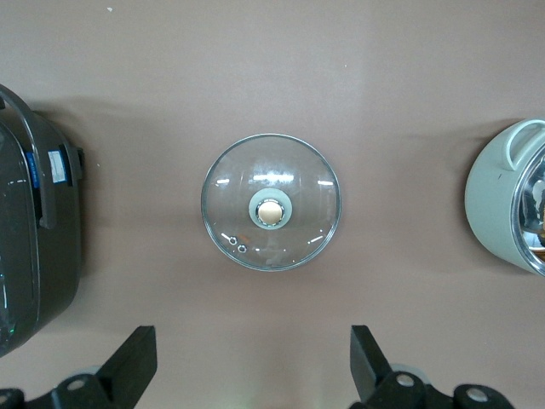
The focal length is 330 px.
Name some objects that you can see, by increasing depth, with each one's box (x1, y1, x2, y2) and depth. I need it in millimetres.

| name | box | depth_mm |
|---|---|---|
| black rice cooker | [0, 85, 83, 356] | 419 |
| light green pot | [465, 118, 545, 276] | 479 |
| glass pot lid | [201, 134, 341, 271] | 511 |

